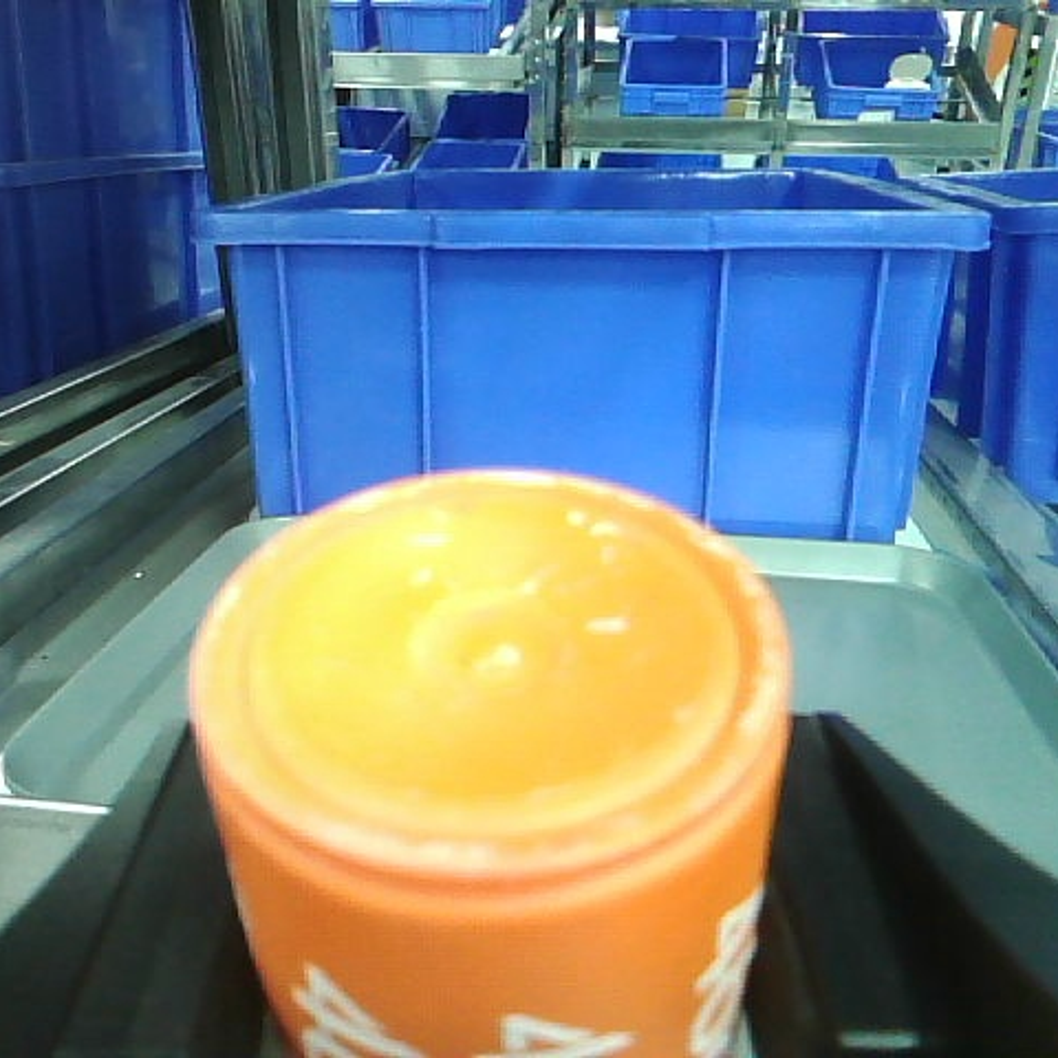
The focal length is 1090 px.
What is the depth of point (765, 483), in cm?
52.8
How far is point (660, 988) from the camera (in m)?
0.078
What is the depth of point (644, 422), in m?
0.528
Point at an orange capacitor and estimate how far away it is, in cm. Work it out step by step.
Location: (490, 662)
Edge pixels: (199, 764), (783, 764)
Size in pixels = 783 - 199 = 584 px
Real size ≈ 4.2 cm
Depth = focal length · real size / size in pixels = 1090 · 4.2 / 584 = 7.8 cm
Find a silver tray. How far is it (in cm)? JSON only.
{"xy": [975, 686], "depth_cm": 42.6}
